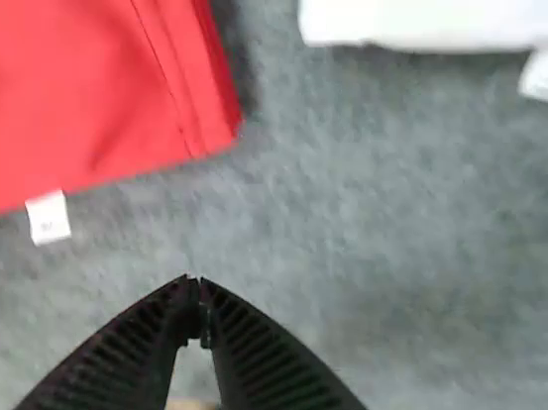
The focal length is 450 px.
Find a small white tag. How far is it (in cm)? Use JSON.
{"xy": [48, 216], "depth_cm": 19.2}
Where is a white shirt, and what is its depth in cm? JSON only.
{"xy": [419, 23], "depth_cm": 12.5}
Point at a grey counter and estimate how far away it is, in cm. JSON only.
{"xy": [389, 228], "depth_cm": 18.3}
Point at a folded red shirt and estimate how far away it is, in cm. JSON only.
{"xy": [44, 89], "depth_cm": 16.8}
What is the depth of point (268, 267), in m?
0.196
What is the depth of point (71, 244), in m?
0.198
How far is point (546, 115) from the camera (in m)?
0.160
